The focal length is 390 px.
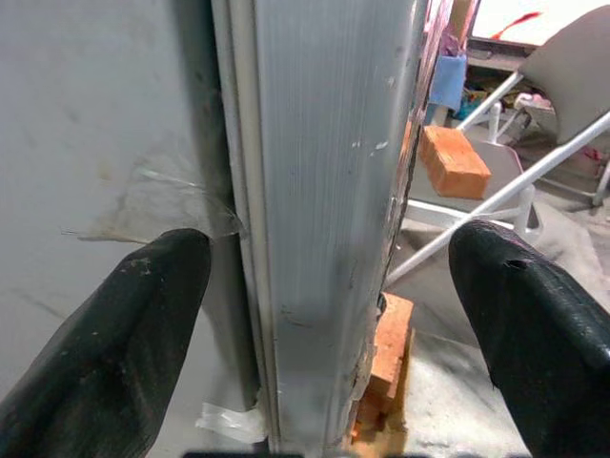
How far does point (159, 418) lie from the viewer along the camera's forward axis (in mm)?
74

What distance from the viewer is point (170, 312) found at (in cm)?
7.5

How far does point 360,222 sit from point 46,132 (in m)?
0.079

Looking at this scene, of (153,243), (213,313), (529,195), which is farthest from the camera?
(529,195)

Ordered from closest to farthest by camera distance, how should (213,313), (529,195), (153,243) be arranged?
(153,243) < (213,313) < (529,195)

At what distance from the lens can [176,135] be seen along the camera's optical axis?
0.091 m

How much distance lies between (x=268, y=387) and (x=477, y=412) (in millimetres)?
877

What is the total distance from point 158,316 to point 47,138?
2.31 inches

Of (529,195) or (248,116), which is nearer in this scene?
(248,116)

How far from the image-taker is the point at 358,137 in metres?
0.080

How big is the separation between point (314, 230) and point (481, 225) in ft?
0.136

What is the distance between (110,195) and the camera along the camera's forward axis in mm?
102

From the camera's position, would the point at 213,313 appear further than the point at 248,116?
Yes

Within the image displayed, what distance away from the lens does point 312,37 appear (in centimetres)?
7.1

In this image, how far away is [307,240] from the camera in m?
0.098

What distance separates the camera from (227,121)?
0.284ft

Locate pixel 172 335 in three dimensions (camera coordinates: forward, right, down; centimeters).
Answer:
(7.7, -2.7, 2.1)

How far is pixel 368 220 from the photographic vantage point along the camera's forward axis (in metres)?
0.095

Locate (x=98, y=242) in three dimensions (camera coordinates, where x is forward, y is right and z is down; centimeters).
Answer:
(10.9, -5.8, 0.4)

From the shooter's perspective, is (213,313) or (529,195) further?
(529,195)

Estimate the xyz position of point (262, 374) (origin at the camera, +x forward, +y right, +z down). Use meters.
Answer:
(0.147, -0.017, 0.055)

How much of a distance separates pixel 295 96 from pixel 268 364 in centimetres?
9.8
